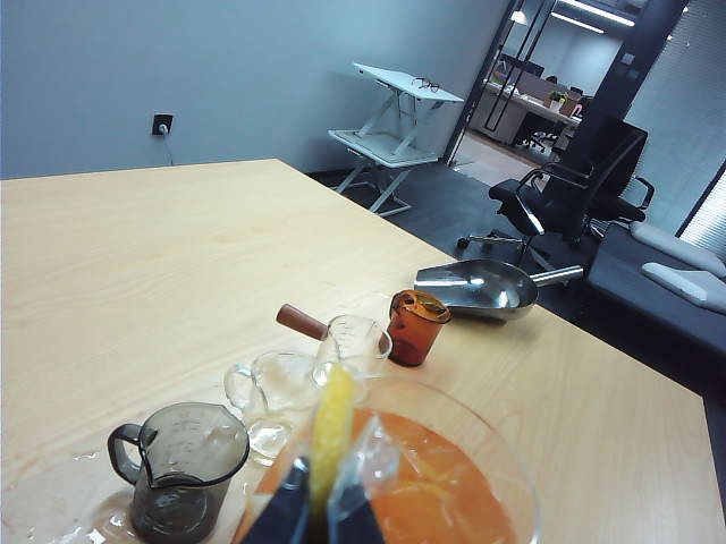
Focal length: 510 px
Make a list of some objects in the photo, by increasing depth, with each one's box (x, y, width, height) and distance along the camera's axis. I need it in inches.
- clear glass pitcher: [108, 402, 142, 142]; 10.8 in
- clear glass pitcher: [313, 315, 81, 71]; 18.9 in
- amber glass cup: [388, 290, 63, 76]; 20.0 in
- metal scoop: [414, 258, 170, 63]; 27.6 in
- white folding stand: [329, 63, 134, 153]; 116.1 in
- black office chair: [457, 119, 198, 150]; 117.9 in
- black office chair: [514, 112, 41, 39]; 206.6 in

